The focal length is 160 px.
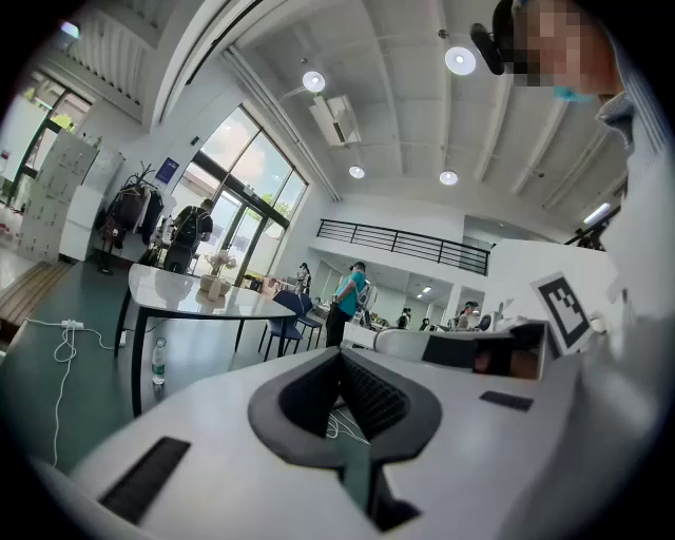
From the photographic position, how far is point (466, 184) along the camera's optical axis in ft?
15.273

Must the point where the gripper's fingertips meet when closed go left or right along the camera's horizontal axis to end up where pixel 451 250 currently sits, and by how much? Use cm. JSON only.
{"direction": "right", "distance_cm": 386.6}

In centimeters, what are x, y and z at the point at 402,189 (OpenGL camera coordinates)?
(262.3, 322.4, -579.8)

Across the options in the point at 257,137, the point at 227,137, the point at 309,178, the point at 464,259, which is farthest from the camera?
the point at 309,178

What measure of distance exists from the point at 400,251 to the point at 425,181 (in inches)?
126.29

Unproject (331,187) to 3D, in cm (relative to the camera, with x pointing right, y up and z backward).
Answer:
(-23.6, 336.7, -613.2)

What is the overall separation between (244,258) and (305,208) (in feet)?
9.677

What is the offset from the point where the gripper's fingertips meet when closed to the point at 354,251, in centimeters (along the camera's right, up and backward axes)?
(63.4, 69.3, -569.9)

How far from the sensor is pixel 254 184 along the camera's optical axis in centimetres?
413.2

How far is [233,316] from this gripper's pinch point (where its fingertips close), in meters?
0.915

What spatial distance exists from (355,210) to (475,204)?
471.2 cm

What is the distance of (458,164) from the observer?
13.874ft

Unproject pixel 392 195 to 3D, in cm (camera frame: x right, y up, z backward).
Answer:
(223.6, 296.4, -591.7)

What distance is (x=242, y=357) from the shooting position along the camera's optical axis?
62.93 inches

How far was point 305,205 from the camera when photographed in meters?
5.834

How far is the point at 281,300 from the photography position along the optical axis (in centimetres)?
200.7

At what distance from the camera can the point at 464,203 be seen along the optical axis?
4.790m

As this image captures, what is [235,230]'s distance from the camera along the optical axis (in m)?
4.070

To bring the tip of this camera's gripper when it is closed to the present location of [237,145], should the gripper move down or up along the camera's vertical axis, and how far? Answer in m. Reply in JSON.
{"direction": "up", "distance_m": 3.371}

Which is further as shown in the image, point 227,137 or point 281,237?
point 281,237

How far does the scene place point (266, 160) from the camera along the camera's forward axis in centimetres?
419.9

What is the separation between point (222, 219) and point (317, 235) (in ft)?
12.826

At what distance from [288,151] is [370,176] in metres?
3.614

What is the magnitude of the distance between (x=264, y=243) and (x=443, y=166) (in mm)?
6955

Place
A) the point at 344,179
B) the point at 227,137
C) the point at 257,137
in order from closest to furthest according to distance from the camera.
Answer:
the point at 227,137
the point at 257,137
the point at 344,179

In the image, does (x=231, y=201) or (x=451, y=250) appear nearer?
(x=231, y=201)
